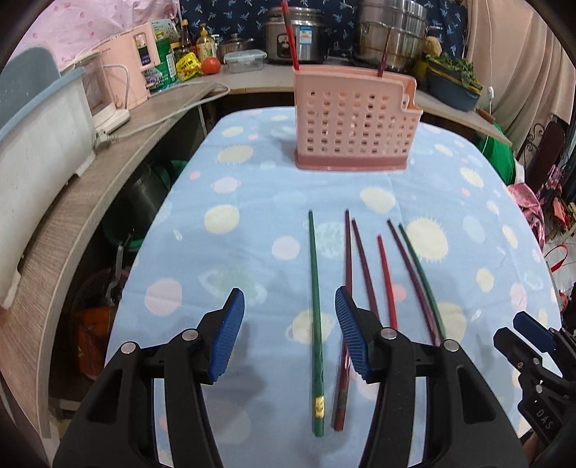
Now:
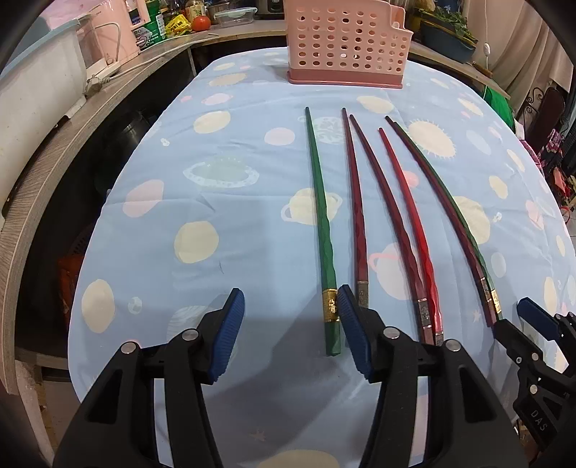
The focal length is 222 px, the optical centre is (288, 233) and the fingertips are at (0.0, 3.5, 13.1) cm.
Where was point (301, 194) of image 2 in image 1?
[302, 316]
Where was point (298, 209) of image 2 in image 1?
[299, 330]
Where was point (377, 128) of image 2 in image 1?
[376, 235]
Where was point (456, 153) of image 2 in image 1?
[448, 252]
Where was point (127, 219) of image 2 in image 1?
[151, 315]
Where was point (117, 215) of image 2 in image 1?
[140, 307]
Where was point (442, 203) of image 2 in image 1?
[424, 313]
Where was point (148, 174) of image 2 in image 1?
[165, 271]
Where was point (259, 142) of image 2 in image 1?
[266, 254]
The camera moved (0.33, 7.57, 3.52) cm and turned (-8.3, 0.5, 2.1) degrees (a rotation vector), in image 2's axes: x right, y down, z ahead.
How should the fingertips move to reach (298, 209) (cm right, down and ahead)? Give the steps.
Same point in image 1: (299, 330)
Lens distortion: too large to triangulate
Estimated depth ≈ 15.9 cm
Right of the camera = (x - centre x) * depth / focal length = (298 - 288) * 15.9 / 222 = 0.7 cm
Down from the camera = (y - centre y) * depth / focal length = (209 - 233) * 15.9 / 222 = -1.7 cm
From the fingertips = (right, down, depth) - fingertips = (0.7, -1.7, 15.9) - (0.0, 3.5, 13.1) = (0.7, -5.2, 2.8) cm
Between the fingers? no
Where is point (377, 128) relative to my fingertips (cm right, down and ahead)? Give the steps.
Same point in image 1: (376, 235)
Lens distortion: too large to triangulate
Estimated depth ≈ 20.6 cm
Right of the camera ≈ 9.6 cm
Down from the camera ≈ -11.3 cm
From the fingertips = (right, down, depth) - fingertips = (9.6, -11.3, 20.6) - (0.0, 3.5, 13.1) = (9.6, -14.8, 7.5) cm
Between the fingers? no
